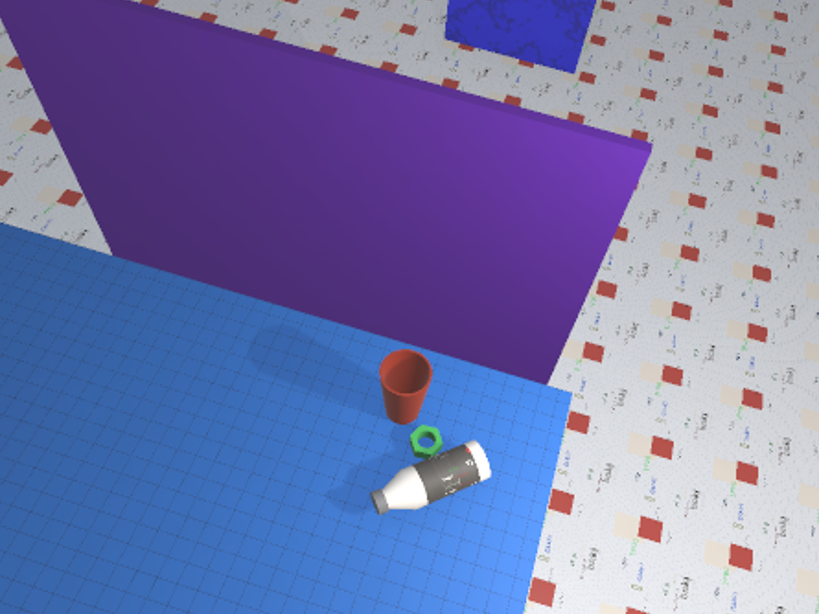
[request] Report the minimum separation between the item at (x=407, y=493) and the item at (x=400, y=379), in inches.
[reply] 2.5
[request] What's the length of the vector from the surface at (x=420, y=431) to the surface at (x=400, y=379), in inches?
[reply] 2.9
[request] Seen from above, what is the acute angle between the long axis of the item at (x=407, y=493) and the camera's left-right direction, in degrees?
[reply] 24
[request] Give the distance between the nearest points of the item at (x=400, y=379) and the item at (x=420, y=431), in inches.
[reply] 0.6
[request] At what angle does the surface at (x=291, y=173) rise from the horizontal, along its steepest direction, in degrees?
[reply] 90
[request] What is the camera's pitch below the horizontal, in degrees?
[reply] 57
